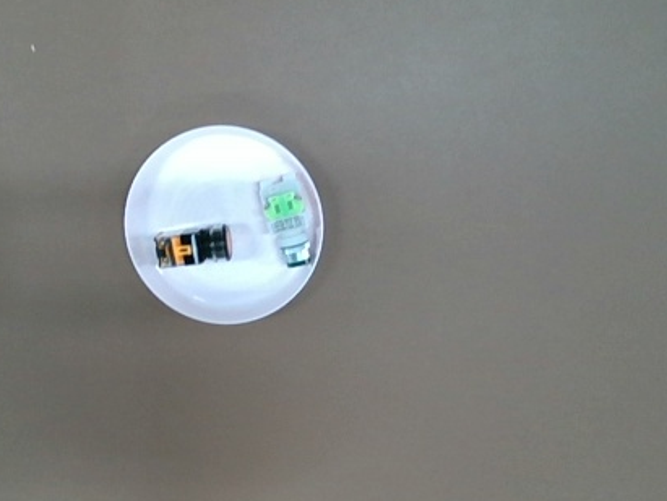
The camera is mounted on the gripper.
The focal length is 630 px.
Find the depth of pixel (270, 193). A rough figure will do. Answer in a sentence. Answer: Pixel (270, 193) sits about 57 cm away.
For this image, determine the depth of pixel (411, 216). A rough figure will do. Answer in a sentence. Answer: I'd say 60 cm.
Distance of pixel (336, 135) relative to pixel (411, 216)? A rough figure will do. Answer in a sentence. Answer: I get 10 cm.
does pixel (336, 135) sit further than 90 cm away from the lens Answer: No.
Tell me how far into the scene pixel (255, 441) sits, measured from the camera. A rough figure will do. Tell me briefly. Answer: Around 64 cm.
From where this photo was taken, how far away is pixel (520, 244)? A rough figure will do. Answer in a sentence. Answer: It's roughly 61 cm from the lens.
